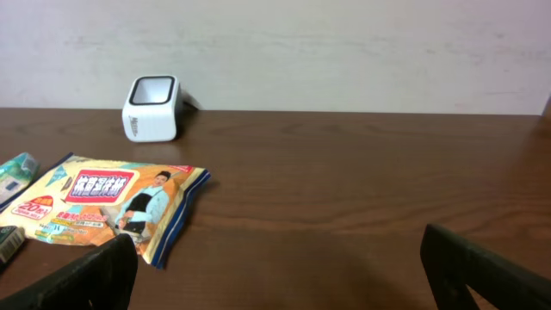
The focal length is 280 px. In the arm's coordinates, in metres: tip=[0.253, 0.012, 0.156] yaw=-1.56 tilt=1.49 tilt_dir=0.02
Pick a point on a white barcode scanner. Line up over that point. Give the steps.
White barcode scanner: pixel (153, 106)
Spot straight below the gripper: below the picture
Gap right in the picture ~ -0.207 m
Gap up in the picture ~ 0.381 m
Picture right, in the arm's axes = (cos(yaw), sin(yaw)) = (cos(-1.56), sin(-1.56)) = (0.011, -1.000)
Picture up, in the arm's axes = (-sin(yaw), cos(yaw)) = (1.000, 0.011)
Move = gap right * picture right + gap up * picture up = -0.207 * (0.011, -1.000) + 0.381 * (1.000, 0.011) = (0.379, 0.211) m
Target = tip + move = (0.253, 0.012) + (0.379, 0.211) = (0.632, 0.223) m
Distance to move = sqrt(0.379**2 + 0.211**2) = 0.434 m
Lined up to begin with (within 0.02 m)? 0.434 >= 0.02, so no
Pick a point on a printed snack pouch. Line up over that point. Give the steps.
Printed snack pouch: pixel (96, 199)
Spot straight below the gripper: below the picture
Gap right in the picture ~ -0.199 m
Gap up in the picture ~ 0.176 m
Picture right, in the arm's axes = (cos(yaw), sin(yaw)) = (cos(-1.56), sin(-1.56)) = (0.011, -1.000)
Picture up, in the arm's axes = (-sin(yaw), cos(yaw)) = (1.000, 0.011)
Move = gap right * picture right + gap up * picture up = -0.199 * (0.011, -1.000) + 0.176 * (1.000, 0.011) = (0.174, 0.201) m
Target = tip + move = (0.253, 0.012) + (0.174, 0.201) = (0.427, 0.213) m
Distance to move = sqrt(0.174**2 + 0.201**2) = 0.266 m
Lined up to begin with (within 0.02 m)? 0.266 >= 0.02, so no
